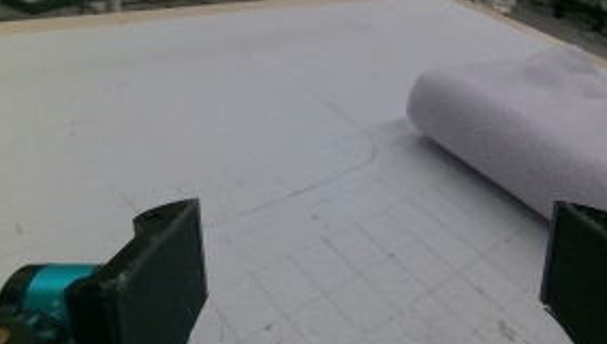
Q1. Tell me the distance from the camera to the surface at 157,169. I need it in inches. Just the number.
A1. 9.2

Q2. What depth does the camera see the folded towel at 601,150 at (inches)? Just the number.
A2. 8.8

Q3. How far away does the surface at 561,20 sit from the point where this was shot (inches)? Just the number.
A3. 121.3

Q4. Tell me the distance from the camera to the surface at 289,204. I need it in inches. Just the number.
A4. 8.9

Q5. At what distance from the camera does the surface at 358,285 appear (inches)? Just the number.
A5. 7.4

